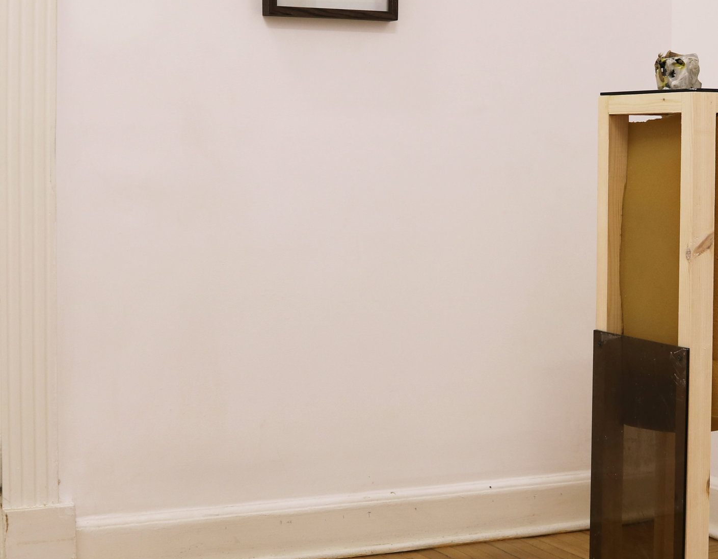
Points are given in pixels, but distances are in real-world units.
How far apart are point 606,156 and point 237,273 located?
2.99 feet

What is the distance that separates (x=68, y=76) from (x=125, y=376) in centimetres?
66

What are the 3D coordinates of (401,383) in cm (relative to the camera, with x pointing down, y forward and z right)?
(25, 265, 10)

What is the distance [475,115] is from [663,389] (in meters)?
0.99

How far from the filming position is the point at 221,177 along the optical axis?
249 centimetres

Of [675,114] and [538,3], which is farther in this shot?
[538,3]

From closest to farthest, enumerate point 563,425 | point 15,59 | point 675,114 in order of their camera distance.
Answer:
1. point 675,114
2. point 15,59
3. point 563,425

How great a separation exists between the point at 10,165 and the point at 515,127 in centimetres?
118

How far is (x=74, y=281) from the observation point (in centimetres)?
242

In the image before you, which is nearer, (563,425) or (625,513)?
(625,513)

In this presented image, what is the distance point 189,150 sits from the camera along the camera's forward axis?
2.46 metres

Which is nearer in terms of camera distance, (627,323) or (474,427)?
(627,323)

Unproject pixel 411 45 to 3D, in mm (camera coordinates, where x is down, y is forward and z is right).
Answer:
(-564, 2601, 126)

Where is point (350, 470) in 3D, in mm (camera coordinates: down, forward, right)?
(448, 2627, -17)

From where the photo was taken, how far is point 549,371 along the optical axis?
9.10 feet

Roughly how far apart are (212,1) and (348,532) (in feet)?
4.14

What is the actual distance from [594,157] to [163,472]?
1.29 metres

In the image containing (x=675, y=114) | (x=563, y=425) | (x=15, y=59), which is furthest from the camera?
(x=563, y=425)

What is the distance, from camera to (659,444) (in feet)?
6.33

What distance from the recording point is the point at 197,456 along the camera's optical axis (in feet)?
8.27

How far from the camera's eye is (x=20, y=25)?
2.33 m

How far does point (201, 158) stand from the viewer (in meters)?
2.47

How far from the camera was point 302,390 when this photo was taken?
258cm
